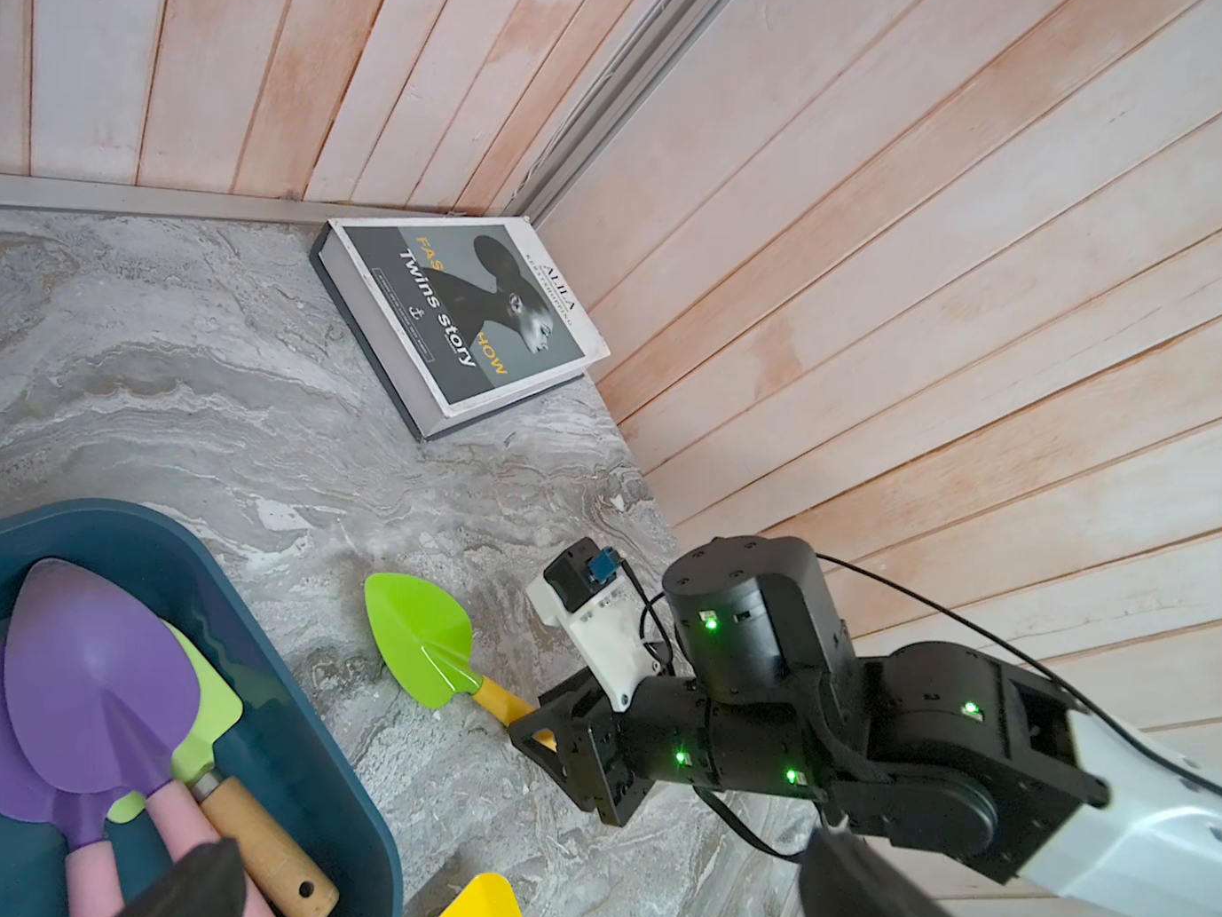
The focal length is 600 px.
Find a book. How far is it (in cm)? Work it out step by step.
Position in the image: (464, 314)
Endpoints: (408, 218), (517, 403)
Size in the image = √((517 - 408)² + (403 - 218)²) = 215 px
Real size ≈ 17.7 cm
Depth = focal length · real size / size in the image = 600 · 17.7 / 215 = 49.4 cm
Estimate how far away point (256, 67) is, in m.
0.41
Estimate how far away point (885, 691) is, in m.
0.28
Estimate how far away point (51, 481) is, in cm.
31.6
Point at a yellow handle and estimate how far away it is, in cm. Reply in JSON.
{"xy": [281, 869], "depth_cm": 28.9}
